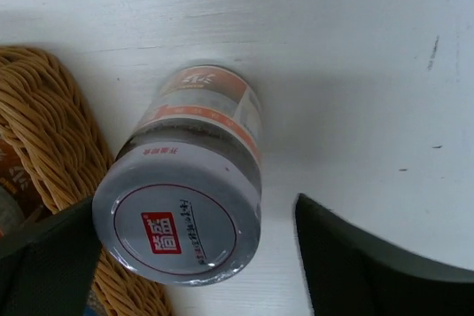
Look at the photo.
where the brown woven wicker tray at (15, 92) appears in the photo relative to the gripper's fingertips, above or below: above
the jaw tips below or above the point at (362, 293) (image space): above
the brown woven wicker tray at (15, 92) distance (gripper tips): 4 inches
